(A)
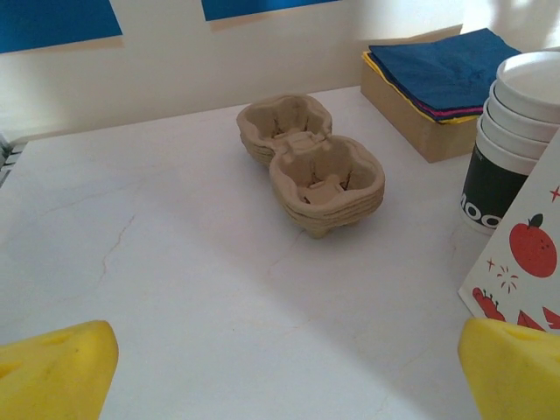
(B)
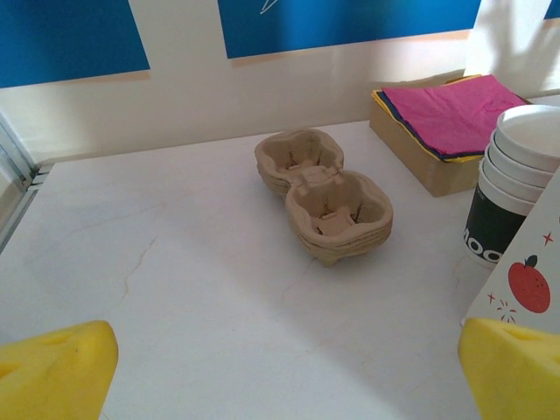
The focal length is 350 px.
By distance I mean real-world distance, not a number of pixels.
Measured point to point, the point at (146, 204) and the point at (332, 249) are 29.6 centimetres apart.
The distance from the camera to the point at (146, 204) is 50.0 centimetres.
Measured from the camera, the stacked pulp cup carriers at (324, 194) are 40.7 centimetres away.
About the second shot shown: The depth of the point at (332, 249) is 34.6 centimetres.
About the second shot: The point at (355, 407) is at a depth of 28.9 centimetres.
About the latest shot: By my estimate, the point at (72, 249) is 44.6 centimetres from the camera.
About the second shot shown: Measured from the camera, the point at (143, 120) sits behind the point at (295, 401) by 30.4 centimetres.
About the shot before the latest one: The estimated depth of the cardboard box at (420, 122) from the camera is 42.9 centimetres.
